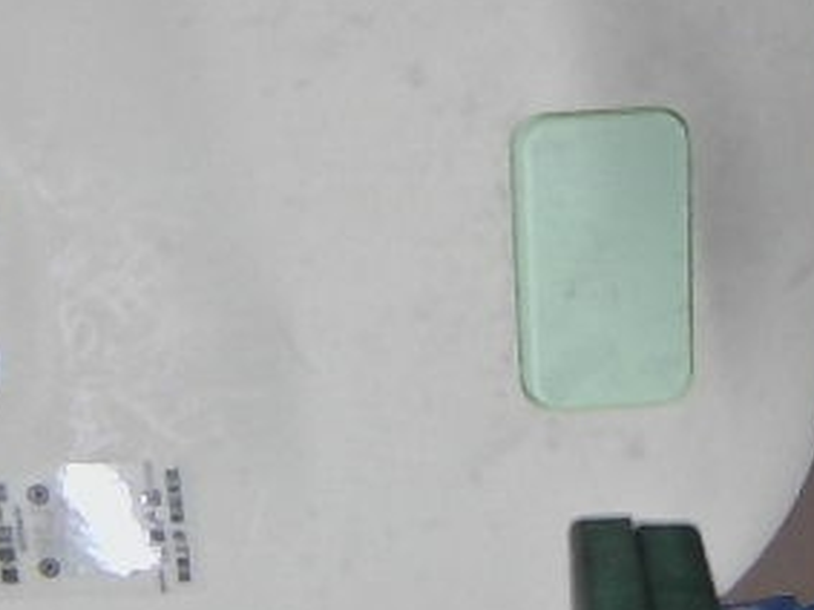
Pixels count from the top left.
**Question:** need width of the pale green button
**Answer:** Approx. 2.5 centimeters.

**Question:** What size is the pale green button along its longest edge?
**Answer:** Approx. 4.4 centimeters.

